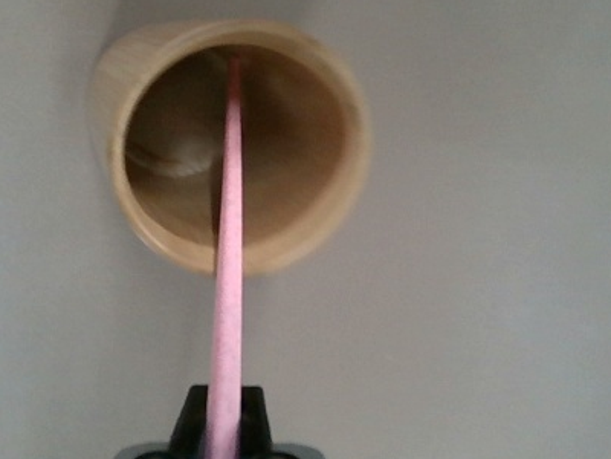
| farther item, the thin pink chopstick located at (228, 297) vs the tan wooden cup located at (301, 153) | The tan wooden cup. |
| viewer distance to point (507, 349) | 45.3 cm. |
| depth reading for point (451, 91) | 35.7 cm. |
